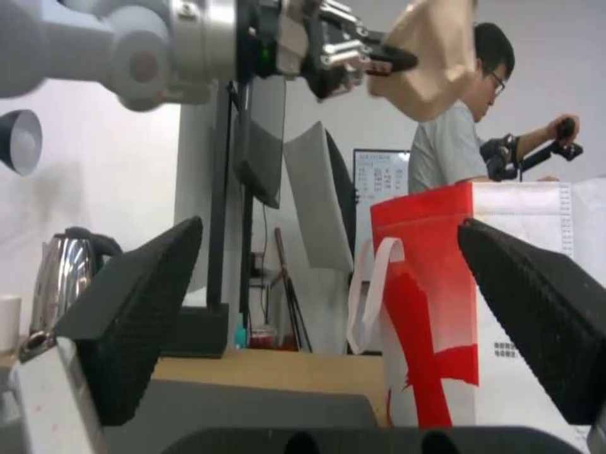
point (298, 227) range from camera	126.1 in.
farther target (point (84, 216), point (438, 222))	Point (84, 216).
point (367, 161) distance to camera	111.0 in.
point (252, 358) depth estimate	31.6 in.
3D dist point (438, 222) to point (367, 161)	100.8 in.
